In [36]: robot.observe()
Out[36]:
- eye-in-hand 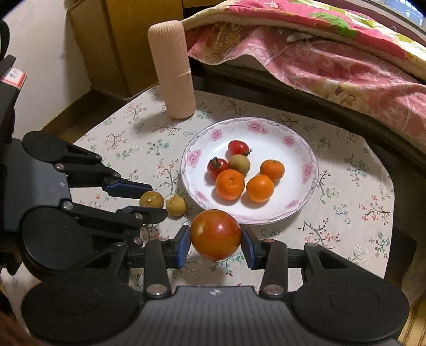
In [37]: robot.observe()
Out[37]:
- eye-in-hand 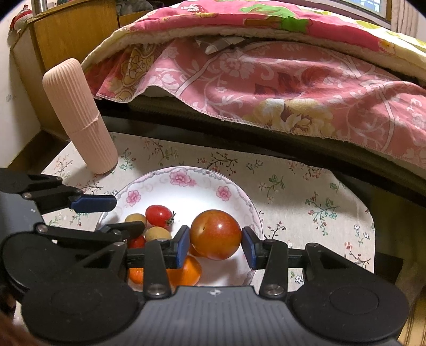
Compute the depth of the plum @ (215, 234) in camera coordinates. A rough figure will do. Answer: 13cm.
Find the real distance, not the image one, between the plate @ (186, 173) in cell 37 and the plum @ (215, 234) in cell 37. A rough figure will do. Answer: 12cm.
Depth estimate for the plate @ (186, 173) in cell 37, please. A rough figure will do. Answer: 24cm.
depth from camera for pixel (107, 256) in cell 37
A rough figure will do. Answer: 8cm.
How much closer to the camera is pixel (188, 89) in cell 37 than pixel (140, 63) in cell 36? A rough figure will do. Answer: 44cm.
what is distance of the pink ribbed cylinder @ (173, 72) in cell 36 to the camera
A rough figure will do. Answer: 28cm.
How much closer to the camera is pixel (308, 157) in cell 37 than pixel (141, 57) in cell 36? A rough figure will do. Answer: 41cm.
